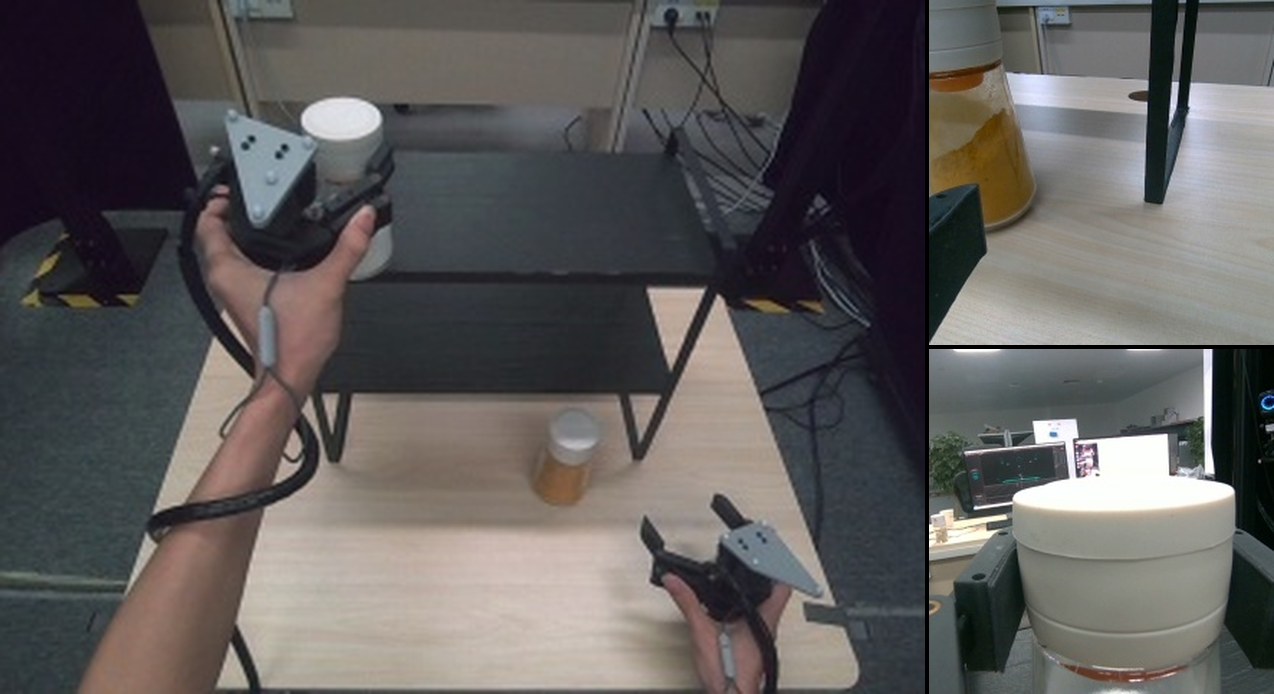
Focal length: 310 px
Looking through the camera, the cap at (1122, 554) is about 60 mm away.
The distance from the camera to the surface at (972, 488) comes out to 1858 mm.
The range from the camera to the surface at (971, 612) is 70 mm.
The camera sees the surface at (1120, 579) at a depth of 62 mm.
Seen from the camera, the surface at (1254, 485) lies at a depth of 1262 mm.
